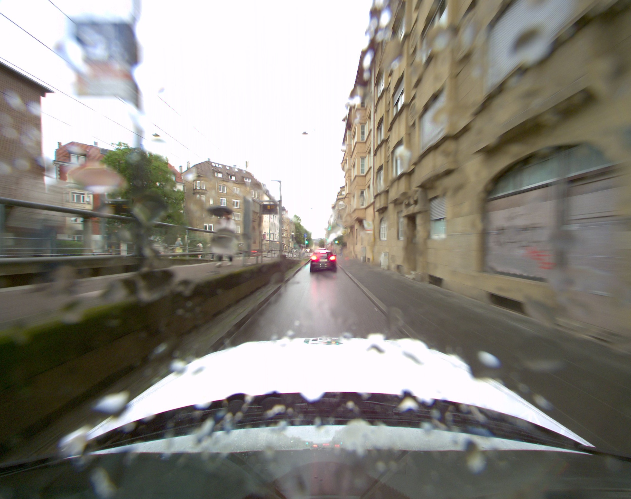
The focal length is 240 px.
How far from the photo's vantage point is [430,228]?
9479mm

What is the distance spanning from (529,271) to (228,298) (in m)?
6.60

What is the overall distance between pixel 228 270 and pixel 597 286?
23.5 feet

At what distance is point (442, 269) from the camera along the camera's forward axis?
826 cm

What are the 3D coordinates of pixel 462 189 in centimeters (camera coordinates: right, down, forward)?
(430, -173, 713)

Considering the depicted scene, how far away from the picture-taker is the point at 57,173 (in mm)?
3130

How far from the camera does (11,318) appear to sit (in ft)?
6.40

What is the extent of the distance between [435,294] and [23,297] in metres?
12.8

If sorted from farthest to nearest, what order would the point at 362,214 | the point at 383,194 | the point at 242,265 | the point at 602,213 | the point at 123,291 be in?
the point at 362,214 → the point at 383,194 → the point at 242,265 → the point at 602,213 → the point at 123,291

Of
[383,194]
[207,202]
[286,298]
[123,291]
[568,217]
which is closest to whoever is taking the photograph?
[123,291]

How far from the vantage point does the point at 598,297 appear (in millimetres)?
3807

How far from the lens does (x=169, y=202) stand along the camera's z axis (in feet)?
105

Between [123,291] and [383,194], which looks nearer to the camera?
[123,291]

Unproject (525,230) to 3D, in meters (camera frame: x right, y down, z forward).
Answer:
(4.46, -0.37, 5.12)

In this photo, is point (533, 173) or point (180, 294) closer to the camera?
point (180, 294)

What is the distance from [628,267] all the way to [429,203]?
6538 mm

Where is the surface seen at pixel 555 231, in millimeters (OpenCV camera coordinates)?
(4422, -299, 4434)

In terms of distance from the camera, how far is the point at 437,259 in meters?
8.67

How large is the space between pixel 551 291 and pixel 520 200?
203 cm

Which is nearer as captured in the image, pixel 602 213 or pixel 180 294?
pixel 180 294

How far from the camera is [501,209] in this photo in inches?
229

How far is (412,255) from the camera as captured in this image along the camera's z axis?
1130cm

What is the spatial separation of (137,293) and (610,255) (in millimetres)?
6519
